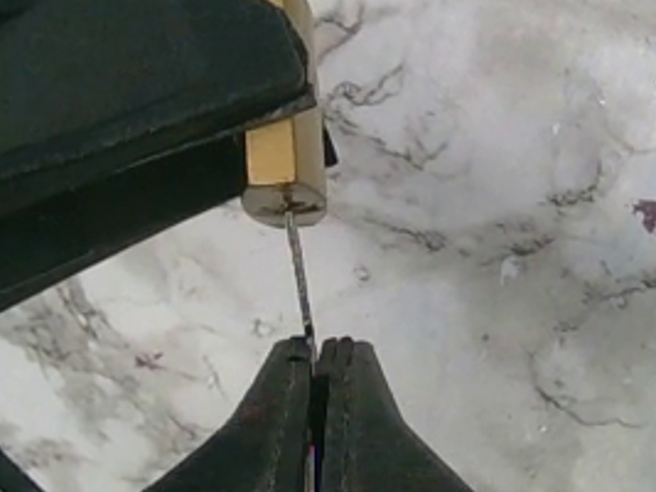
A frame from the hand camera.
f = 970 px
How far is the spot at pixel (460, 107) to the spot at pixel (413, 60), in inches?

1.0 inches

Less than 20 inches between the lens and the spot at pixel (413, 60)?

Yes

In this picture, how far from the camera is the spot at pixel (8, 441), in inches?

16.5 inches

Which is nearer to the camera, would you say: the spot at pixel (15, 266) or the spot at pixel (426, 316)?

The spot at pixel (15, 266)

